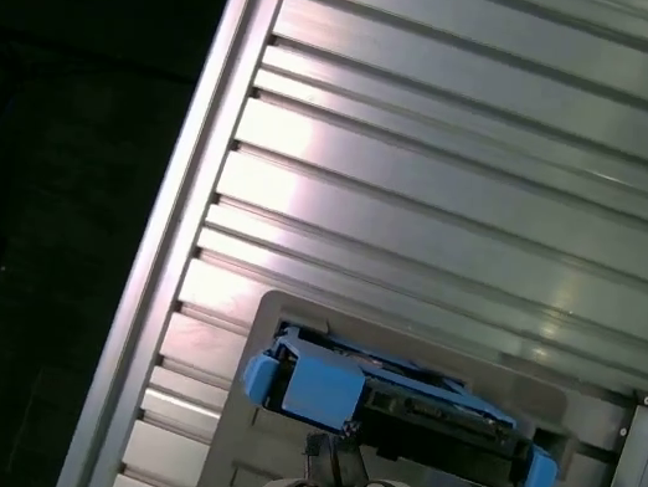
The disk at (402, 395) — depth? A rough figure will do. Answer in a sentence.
Its depth is about 185 millimetres.

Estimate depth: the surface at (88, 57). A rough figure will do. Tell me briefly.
Depth: 1075 millimetres.

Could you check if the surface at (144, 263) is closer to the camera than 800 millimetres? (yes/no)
yes

